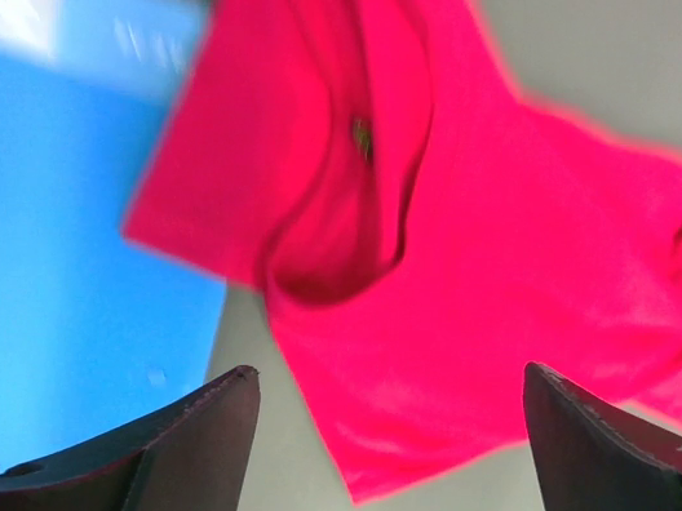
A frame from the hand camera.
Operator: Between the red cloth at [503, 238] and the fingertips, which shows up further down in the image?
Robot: the fingertips
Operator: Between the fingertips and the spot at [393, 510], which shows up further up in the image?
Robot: the fingertips
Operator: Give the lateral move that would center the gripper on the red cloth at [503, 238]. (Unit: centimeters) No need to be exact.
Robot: right 7 centimeters
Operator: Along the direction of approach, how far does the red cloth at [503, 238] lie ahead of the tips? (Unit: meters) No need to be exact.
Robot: 0.14 meters
